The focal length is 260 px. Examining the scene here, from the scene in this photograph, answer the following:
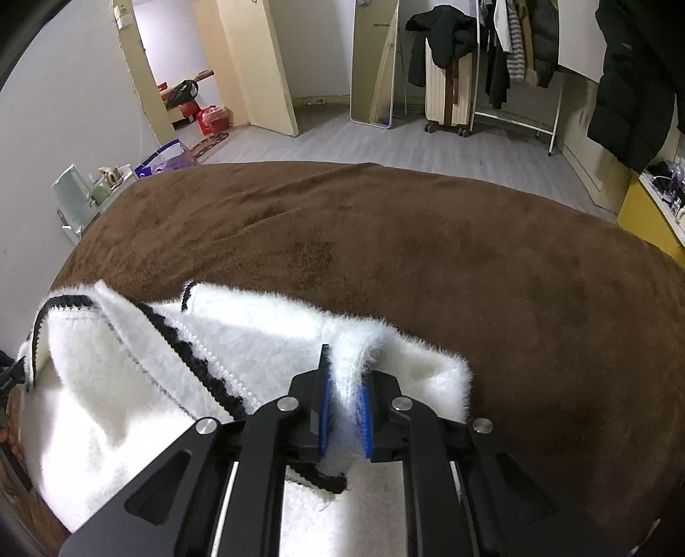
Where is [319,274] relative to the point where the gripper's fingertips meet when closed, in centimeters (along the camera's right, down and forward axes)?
(-1.6, -5.0, 8.6)

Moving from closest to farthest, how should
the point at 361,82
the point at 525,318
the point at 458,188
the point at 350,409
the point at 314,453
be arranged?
the point at 314,453
the point at 350,409
the point at 525,318
the point at 458,188
the point at 361,82

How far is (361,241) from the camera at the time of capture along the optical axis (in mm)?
230

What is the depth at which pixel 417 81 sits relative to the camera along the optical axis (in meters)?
1.039

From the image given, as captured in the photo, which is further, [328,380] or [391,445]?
[328,380]

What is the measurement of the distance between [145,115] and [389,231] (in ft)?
5.135

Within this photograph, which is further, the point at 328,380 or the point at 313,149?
the point at 313,149

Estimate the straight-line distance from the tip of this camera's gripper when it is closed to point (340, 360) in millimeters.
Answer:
28

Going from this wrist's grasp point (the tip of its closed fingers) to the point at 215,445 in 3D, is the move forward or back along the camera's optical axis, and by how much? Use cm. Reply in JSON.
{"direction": "back", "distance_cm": 7.0}

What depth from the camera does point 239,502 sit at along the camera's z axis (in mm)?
42

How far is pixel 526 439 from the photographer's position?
12.4 cm

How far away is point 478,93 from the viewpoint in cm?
99.6

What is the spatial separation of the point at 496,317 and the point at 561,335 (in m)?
0.067

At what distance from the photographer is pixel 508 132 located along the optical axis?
1165mm

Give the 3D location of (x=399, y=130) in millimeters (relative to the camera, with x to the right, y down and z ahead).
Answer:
(338, -867, 1228)

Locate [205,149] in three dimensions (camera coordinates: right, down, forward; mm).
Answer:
(-999, -1065, 1625)

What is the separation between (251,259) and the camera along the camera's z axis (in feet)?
0.774

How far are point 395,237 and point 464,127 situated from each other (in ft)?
4.505

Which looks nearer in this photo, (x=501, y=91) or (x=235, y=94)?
(x=501, y=91)

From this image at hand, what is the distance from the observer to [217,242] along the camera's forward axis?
25.7 cm

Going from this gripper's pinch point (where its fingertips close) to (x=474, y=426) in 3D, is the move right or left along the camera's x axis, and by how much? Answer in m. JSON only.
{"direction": "right", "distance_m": 0.040}

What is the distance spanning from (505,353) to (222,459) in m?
0.184

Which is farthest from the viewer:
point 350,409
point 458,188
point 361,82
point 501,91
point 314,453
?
point 361,82

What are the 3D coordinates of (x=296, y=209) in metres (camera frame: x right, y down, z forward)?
(-0.042, -0.083, 0.264)

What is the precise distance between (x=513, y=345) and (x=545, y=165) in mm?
1446

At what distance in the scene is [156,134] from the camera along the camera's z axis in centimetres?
103.7

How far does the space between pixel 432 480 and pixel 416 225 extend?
221mm
